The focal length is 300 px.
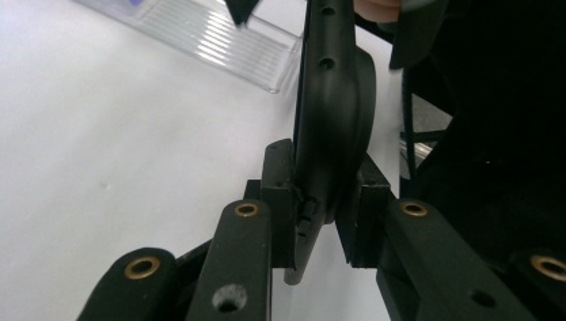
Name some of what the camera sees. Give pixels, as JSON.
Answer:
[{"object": "clear ribbed plastic holder", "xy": [217, 41]}]

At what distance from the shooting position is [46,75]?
24.3 cm

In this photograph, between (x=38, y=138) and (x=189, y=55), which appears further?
(x=189, y=55)

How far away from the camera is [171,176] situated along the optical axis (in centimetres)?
23.4

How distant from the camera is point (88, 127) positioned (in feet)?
0.76

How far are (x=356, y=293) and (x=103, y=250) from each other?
18.9 centimetres

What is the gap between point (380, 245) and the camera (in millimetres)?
82

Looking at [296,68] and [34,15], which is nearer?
[34,15]

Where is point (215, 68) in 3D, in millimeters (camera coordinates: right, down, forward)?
(-73, -98, 315)

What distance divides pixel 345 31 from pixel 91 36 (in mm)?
297

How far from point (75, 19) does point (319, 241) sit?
1.025 feet

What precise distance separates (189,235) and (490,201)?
0.998ft

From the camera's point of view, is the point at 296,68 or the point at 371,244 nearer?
the point at 371,244

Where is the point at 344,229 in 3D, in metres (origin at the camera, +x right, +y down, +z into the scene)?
(0.019, 0.021, 0.091)

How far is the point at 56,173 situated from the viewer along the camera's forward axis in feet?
0.67

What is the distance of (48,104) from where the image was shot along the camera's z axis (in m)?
0.23

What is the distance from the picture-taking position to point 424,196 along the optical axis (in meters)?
0.35

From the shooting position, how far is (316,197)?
0.09 m
